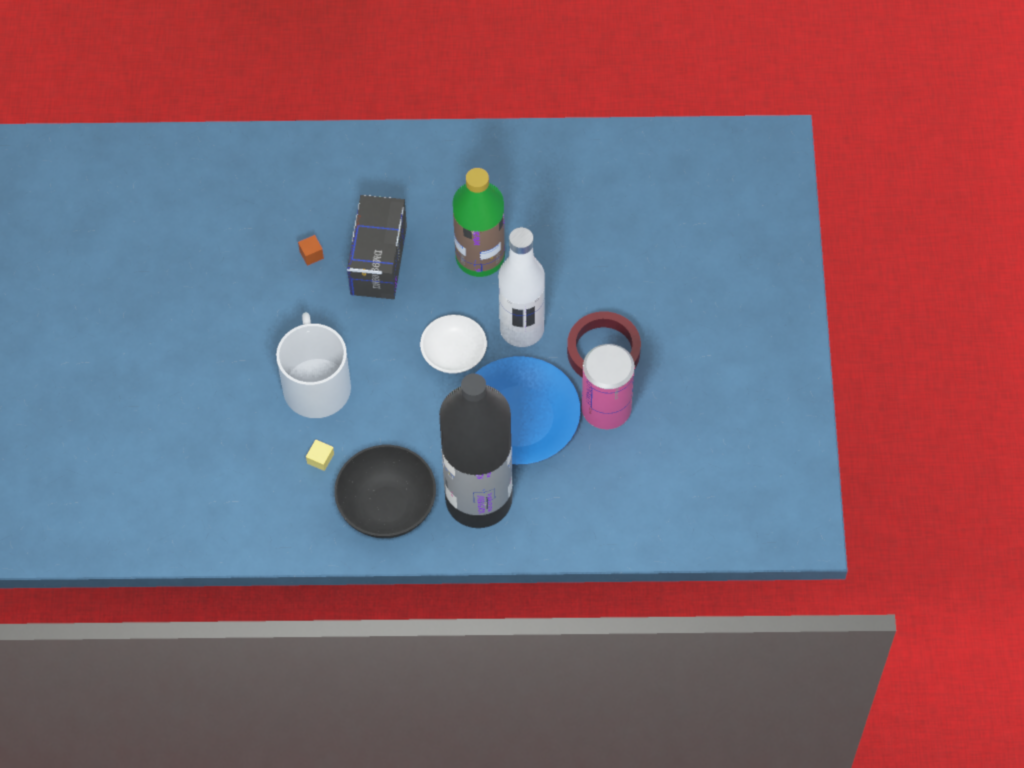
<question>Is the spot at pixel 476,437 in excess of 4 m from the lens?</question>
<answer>No.</answer>
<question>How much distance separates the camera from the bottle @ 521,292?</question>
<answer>Approximately 3.23 m.</answer>
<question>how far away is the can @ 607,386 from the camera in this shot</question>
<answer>Approximately 3.18 m.</answer>
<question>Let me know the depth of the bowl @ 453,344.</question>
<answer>Approximately 3.35 m.</answer>
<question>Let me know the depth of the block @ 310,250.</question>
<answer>Approximately 3.40 m.</answer>
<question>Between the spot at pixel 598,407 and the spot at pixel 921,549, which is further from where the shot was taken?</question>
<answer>The spot at pixel 921,549.</answer>
